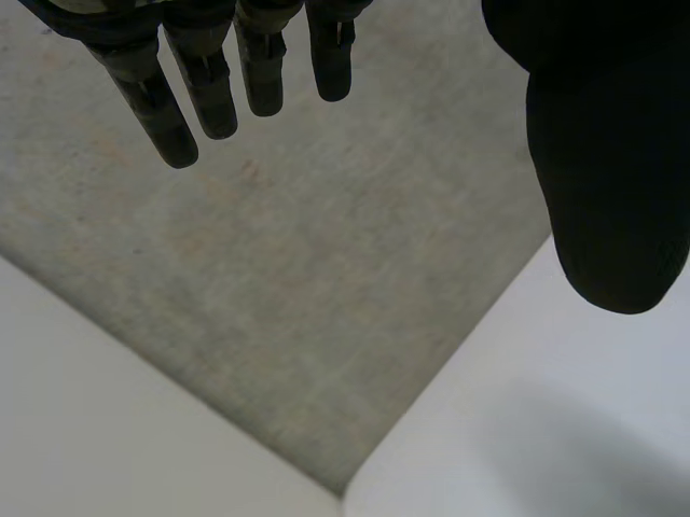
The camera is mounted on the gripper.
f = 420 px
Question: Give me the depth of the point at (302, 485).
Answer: 619 mm

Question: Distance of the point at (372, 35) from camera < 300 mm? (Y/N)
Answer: N

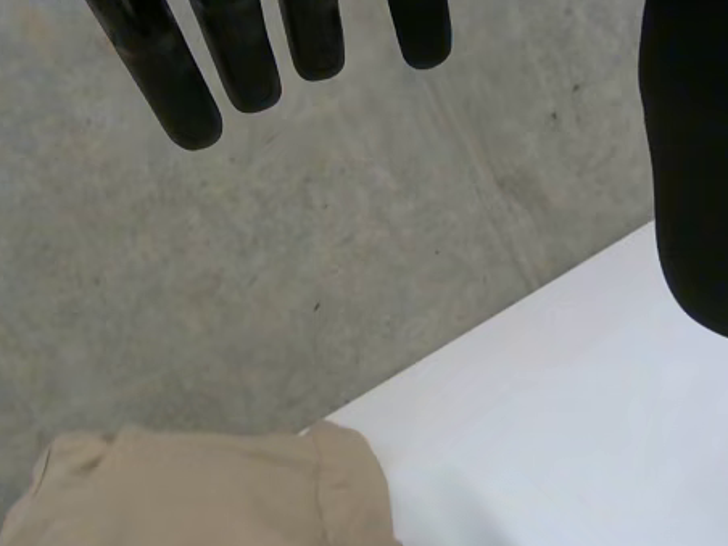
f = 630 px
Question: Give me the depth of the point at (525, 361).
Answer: 504 mm

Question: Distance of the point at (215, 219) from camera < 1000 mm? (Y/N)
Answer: Y

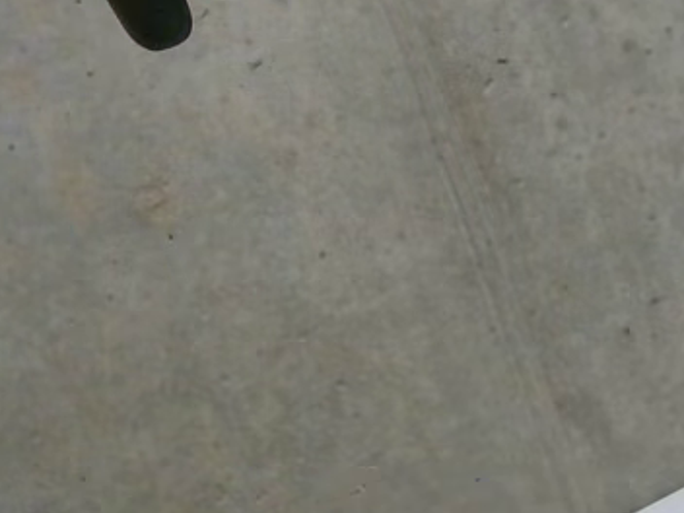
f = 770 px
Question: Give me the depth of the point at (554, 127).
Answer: 677 mm

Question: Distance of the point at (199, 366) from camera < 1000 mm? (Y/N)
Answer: Y

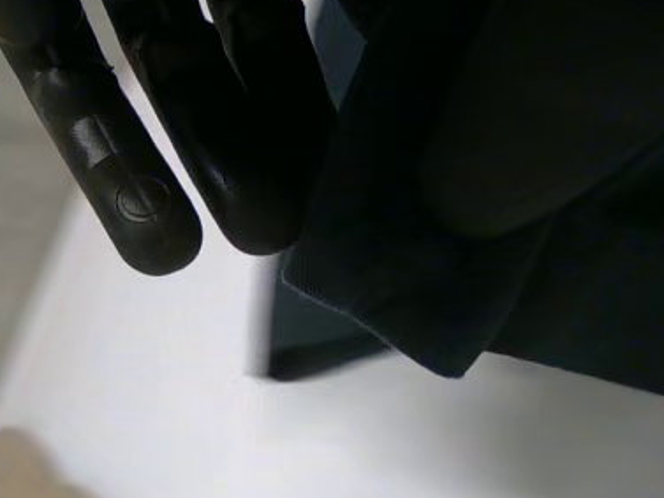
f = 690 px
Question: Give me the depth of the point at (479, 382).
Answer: 261 mm

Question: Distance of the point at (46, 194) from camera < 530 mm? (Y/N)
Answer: N

